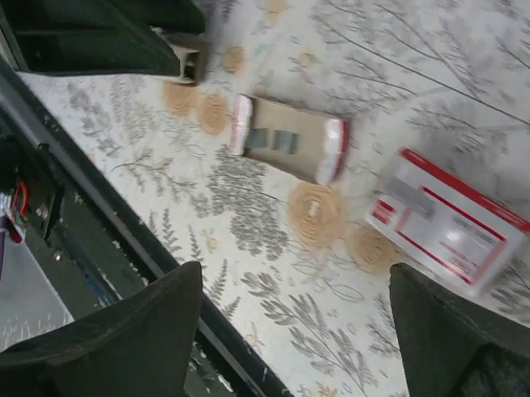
Query: Quick one: fingertip distance to the box at pixel (457, 232), in mm?
Result: 79 millimeters
